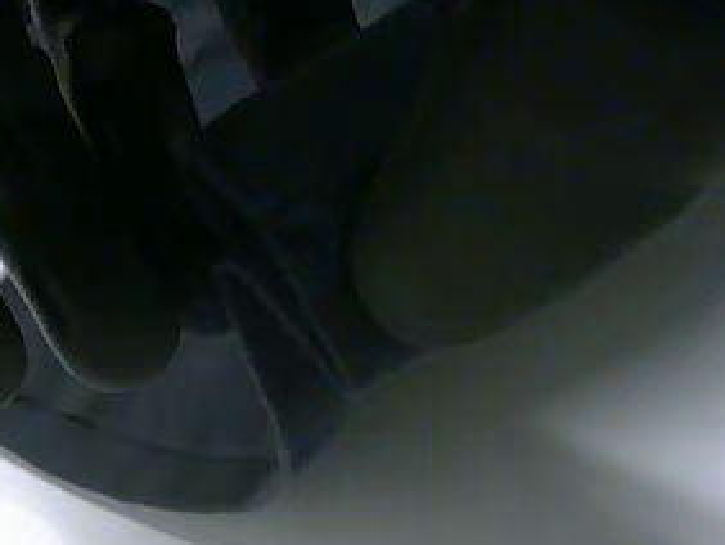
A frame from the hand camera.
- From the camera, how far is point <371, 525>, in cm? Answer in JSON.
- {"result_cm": 19.1}
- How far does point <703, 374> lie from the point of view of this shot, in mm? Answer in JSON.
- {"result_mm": 183}
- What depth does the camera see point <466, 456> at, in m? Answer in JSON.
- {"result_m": 0.193}
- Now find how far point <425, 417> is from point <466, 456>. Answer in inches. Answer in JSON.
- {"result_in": 0.6}
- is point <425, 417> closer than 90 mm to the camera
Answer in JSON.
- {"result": false}
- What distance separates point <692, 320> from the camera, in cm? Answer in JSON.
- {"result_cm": 19.3}
